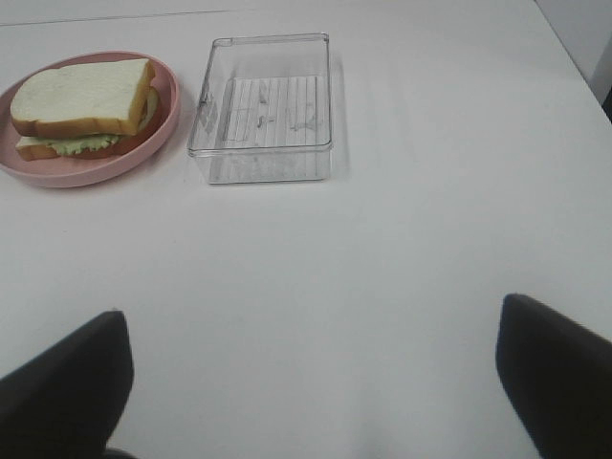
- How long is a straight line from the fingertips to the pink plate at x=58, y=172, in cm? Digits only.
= 43.6
